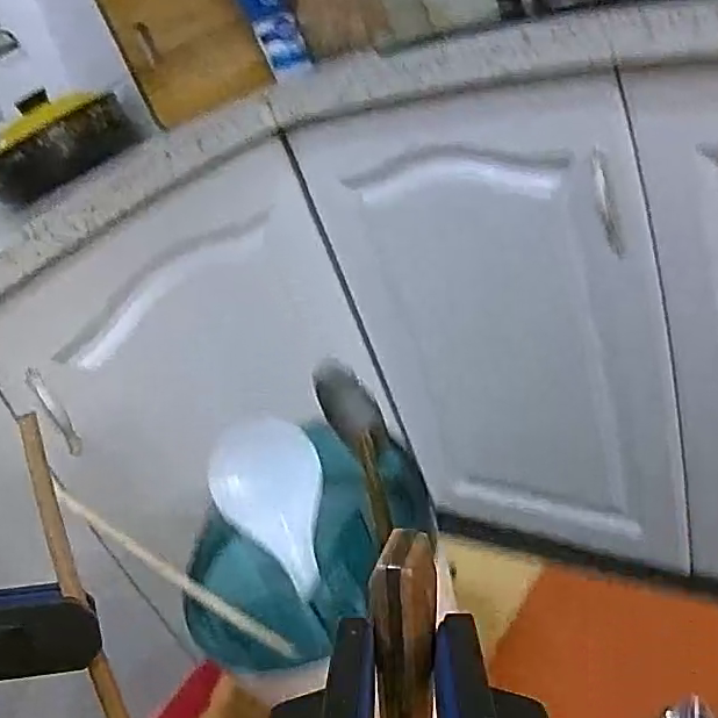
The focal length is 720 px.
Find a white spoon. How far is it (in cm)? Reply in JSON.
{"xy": [263, 468], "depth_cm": 33.8}
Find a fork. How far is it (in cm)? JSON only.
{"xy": [404, 574], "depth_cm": 12.1}
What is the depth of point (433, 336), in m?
0.923
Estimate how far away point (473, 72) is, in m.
0.604
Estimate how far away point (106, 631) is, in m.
0.765
